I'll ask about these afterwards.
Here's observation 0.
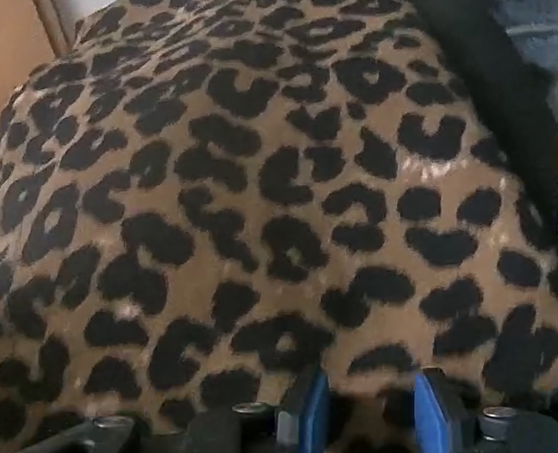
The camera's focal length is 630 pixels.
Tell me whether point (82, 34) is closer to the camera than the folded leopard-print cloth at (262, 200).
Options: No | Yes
No
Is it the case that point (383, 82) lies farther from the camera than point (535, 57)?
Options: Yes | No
No
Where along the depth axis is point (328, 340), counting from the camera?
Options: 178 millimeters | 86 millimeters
178 millimeters
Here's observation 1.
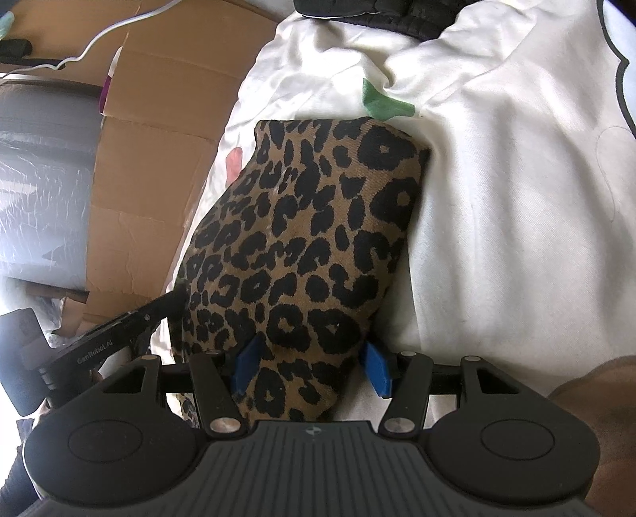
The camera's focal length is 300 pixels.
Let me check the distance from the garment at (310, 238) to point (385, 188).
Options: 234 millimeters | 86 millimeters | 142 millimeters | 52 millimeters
52 millimeters
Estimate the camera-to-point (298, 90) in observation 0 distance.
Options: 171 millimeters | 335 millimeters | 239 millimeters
239 millimeters
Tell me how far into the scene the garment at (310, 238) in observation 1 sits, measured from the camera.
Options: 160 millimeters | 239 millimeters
160 millimeters
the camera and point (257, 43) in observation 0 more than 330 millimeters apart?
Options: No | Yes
No
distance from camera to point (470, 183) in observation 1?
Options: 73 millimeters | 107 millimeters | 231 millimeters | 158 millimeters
107 millimeters
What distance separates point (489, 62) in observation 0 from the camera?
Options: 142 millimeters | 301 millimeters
301 millimeters
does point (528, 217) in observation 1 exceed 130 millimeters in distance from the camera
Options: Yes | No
No
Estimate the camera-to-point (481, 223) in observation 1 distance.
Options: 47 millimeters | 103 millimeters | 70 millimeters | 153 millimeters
103 millimeters
